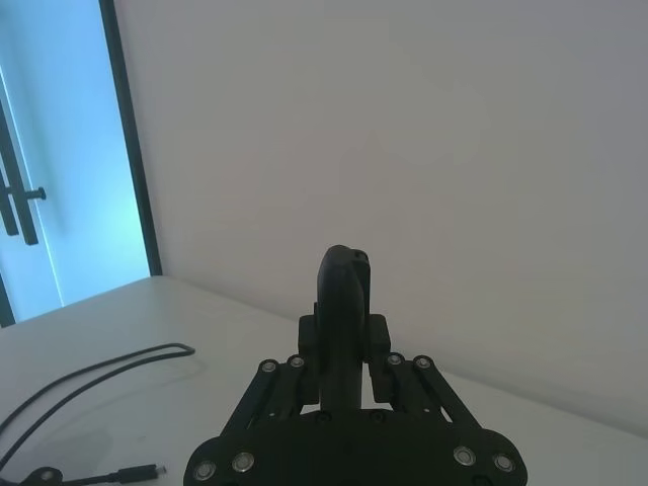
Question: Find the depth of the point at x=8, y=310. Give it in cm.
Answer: approximately 167 cm

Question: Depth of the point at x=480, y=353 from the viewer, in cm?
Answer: approximately 45 cm

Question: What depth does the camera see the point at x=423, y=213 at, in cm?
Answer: approximately 44 cm

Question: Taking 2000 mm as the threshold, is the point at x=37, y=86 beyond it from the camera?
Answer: nope

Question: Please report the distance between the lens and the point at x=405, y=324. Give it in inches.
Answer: approximately 19 in

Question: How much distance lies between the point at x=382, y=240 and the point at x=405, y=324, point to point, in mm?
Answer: approximately 110 mm

